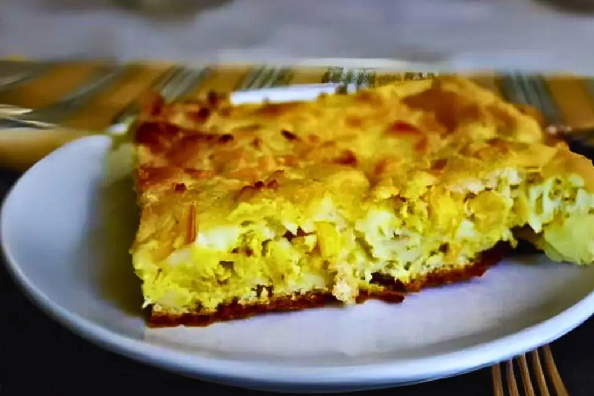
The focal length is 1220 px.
**In this picture, how far from the camera is pixel (45, 335) in inches?**
12.0 in.

**The fork tine at (556, 377) closer than 8 in to the lens?**
no

**please estimate depth for the golden brown crust at (330, 193)
Answer in inches.**
It's roughly 12.1 in from the lens.

